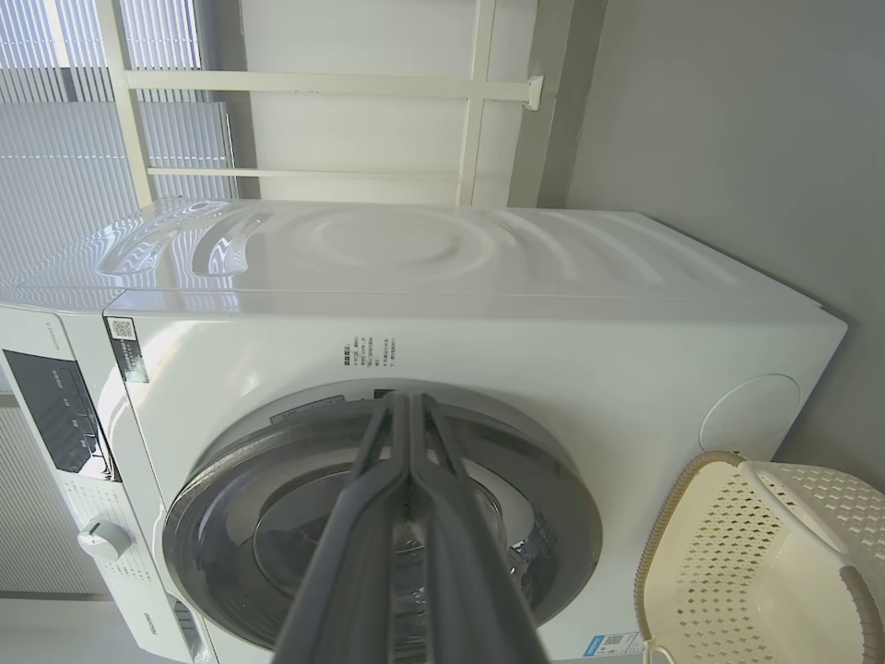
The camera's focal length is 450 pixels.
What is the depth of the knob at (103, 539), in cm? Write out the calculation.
True size ≈ 5.0 cm
Opposite edges: (86, 524), (121, 554)
Size in pixels = √((121 − 86)² + (554 − 524)²) = 46 px
Depth = focal length × true size ÷ size in pixels = 450 × 5.0 ÷ 46 = 48.9 cm
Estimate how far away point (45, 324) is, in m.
0.374
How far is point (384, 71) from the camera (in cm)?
105.9
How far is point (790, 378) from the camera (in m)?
0.433
